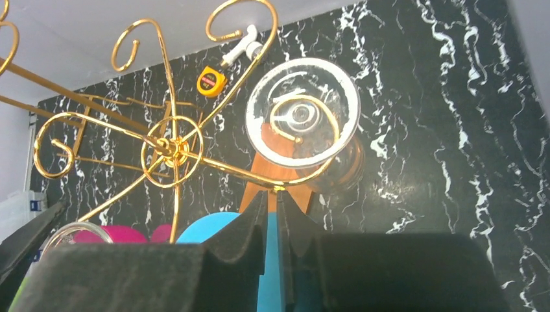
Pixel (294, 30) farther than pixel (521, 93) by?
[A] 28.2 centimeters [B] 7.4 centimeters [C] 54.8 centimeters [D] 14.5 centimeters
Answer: D
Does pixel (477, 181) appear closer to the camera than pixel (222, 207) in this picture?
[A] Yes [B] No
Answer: A
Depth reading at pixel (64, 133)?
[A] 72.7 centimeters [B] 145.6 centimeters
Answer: A
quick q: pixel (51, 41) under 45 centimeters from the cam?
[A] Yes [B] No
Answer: B
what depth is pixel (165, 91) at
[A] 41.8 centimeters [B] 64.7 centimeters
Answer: B
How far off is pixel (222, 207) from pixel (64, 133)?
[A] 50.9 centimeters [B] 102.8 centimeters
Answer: A
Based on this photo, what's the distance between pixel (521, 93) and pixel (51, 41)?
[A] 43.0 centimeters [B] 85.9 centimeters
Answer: B
